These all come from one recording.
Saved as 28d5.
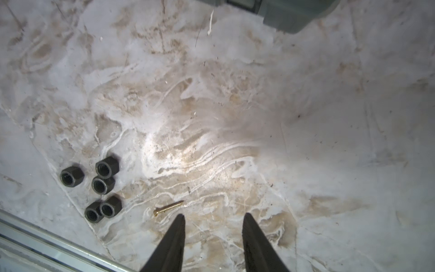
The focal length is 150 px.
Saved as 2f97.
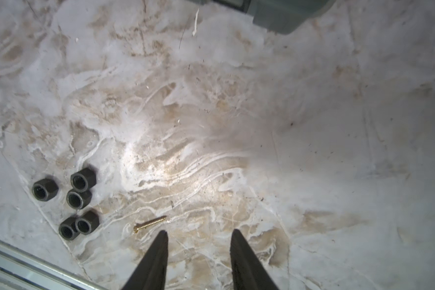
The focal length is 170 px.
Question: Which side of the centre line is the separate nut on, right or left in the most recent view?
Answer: left

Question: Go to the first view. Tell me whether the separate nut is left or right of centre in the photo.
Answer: left

